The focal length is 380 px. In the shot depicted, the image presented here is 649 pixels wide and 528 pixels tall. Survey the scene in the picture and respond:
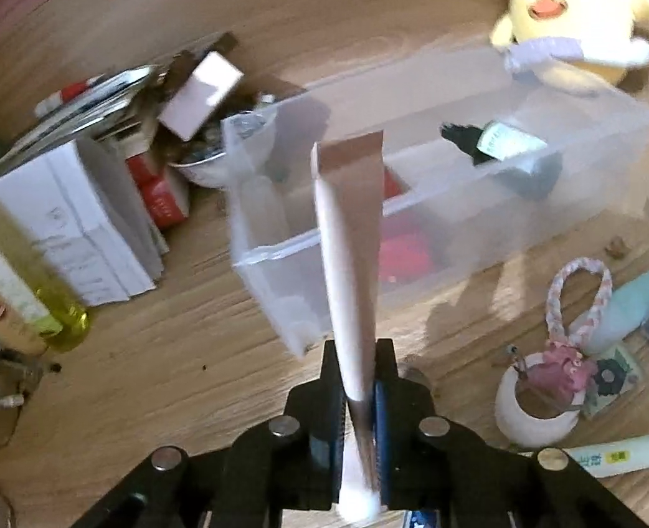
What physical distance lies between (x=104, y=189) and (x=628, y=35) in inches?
18.73

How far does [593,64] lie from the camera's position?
25.2cm

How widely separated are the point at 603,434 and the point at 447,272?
120 millimetres

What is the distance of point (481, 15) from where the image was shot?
35.8 centimetres

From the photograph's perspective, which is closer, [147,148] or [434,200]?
[434,200]

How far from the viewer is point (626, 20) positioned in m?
0.22

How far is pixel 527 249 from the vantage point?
21.1cm

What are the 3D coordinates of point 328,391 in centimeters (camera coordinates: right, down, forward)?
(0.1, 3.1, 9.1)

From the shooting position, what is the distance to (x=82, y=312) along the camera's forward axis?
27.5cm

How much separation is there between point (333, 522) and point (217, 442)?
7.6 cm

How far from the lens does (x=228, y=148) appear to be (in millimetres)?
229

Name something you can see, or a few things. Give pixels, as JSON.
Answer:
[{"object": "long pinkish-brown squeeze tube", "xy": [349, 252]}, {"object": "clear plastic bin", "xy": [299, 252]}]

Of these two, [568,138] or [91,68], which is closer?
[568,138]

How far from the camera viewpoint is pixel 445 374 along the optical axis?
0.18 m

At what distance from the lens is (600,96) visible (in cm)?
19.8

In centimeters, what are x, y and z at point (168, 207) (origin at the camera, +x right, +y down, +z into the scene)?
(-13.2, -4.6, 30.0)

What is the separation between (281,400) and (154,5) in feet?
1.15
